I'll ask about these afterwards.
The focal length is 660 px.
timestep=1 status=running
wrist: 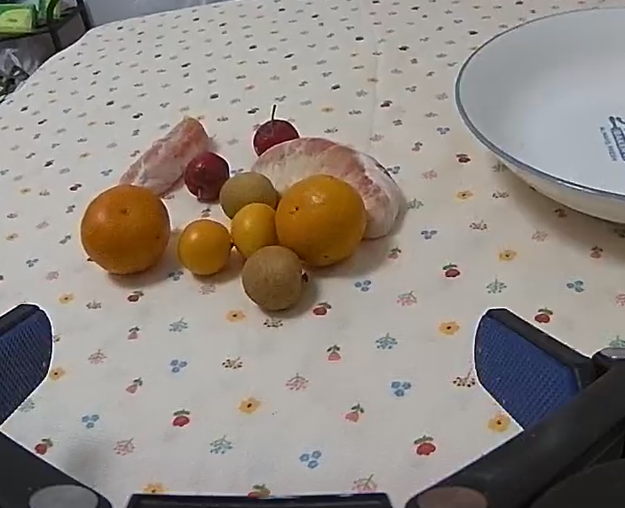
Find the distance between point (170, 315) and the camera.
29 cm

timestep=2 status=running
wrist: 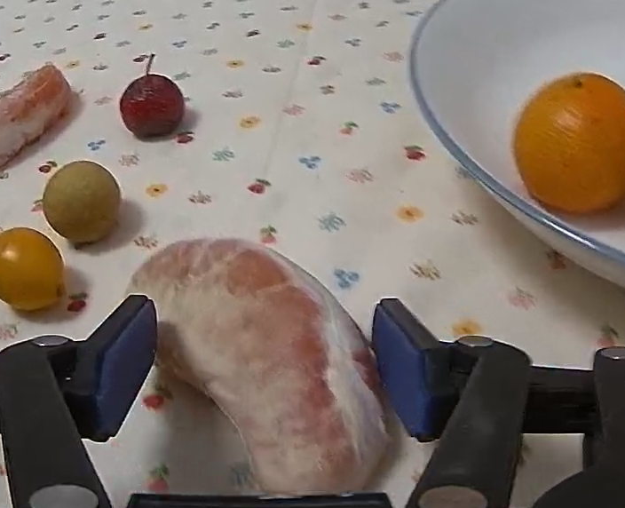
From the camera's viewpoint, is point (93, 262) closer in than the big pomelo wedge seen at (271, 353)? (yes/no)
no

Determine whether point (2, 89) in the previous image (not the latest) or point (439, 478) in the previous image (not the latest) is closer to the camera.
point (439, 478) in the previous image (not the latest)

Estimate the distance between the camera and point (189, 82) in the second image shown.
28 cm

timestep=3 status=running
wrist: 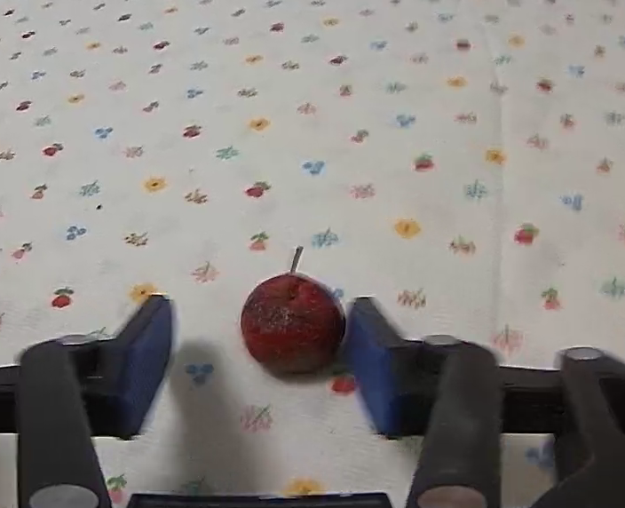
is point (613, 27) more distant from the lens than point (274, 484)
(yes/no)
yes

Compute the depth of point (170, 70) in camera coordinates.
28 cm

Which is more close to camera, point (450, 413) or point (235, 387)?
point (450, 413)

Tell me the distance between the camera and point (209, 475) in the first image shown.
22 cm

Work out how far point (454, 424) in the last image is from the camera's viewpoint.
8 cm

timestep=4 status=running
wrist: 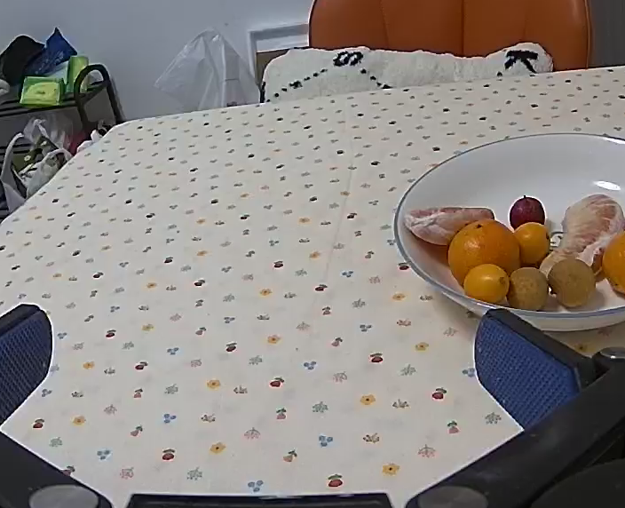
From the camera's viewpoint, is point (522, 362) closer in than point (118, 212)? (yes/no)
yes

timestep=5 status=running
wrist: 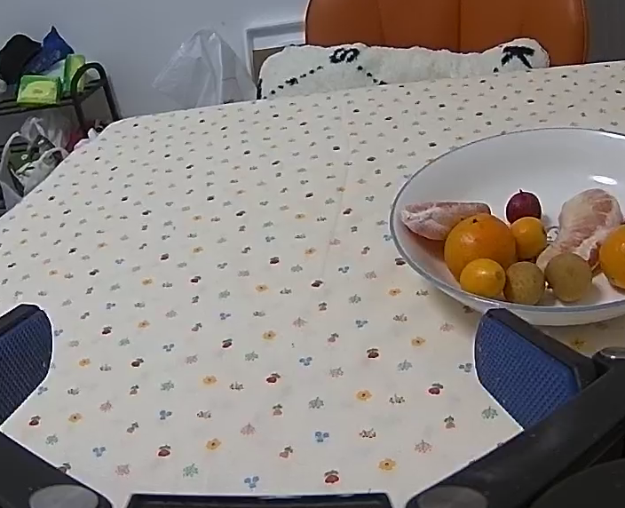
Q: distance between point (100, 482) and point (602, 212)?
33 cm

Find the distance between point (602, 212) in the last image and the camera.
39 cm

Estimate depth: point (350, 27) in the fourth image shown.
102 cm

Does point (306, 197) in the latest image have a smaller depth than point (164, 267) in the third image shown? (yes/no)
no

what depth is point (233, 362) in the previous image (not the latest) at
39 cm

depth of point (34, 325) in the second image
19 cm

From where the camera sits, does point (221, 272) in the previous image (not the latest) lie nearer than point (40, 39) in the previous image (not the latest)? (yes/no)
yes

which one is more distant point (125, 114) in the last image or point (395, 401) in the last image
point (125, 114) in the last image

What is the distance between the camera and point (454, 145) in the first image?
35 cm

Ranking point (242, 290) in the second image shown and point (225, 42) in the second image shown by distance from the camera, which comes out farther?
point (225, 42) in the second image shown

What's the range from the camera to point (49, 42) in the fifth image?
194 cm

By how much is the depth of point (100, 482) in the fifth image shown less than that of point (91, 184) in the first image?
7 cm

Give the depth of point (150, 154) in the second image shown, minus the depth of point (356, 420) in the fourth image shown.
-9 cm

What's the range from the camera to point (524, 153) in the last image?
46 cm

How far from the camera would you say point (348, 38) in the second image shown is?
30 cm

